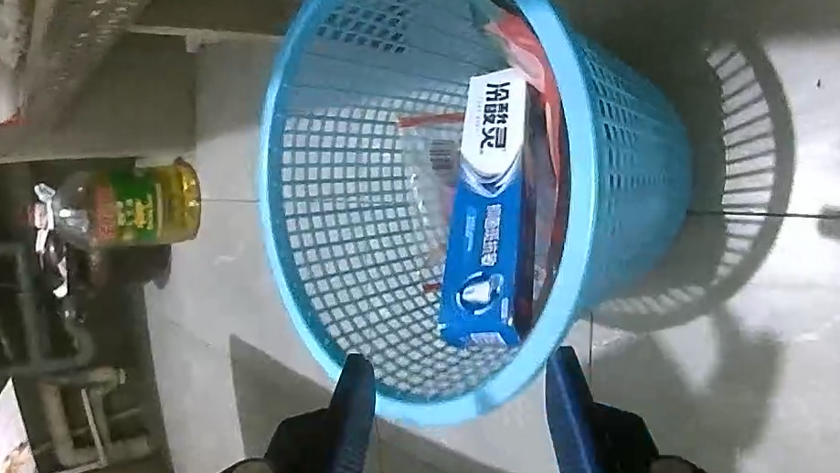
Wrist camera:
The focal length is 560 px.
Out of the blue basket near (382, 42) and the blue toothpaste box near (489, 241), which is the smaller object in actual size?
The blue toothpaste box.
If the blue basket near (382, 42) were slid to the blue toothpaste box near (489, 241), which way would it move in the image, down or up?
Down.
